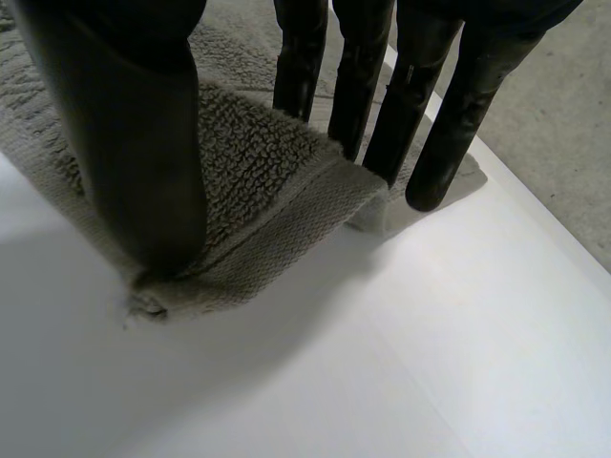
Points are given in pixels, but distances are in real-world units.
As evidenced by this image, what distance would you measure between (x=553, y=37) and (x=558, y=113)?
10.3cm

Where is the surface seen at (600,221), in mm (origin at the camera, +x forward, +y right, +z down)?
(534, 428, -6)

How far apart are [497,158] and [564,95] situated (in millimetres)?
118

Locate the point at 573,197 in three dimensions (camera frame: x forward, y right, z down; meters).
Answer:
(0.546, 0.397, -0.042)

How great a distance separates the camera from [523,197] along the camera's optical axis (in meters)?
0.537

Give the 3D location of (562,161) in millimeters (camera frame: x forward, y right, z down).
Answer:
(544, 381, -94)

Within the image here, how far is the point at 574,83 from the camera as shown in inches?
20.35

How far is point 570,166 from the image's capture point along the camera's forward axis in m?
0.541

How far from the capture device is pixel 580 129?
524 mm

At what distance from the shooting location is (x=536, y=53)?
0.534 metres

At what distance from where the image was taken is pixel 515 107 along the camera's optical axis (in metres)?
0.563

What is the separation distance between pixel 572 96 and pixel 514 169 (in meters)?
0.121

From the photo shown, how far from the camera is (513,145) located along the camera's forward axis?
576 millimetres

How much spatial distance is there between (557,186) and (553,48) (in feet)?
0.641

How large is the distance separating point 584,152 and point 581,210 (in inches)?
3.30

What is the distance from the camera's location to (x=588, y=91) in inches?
20.08

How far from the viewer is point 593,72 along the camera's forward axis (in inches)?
19.81
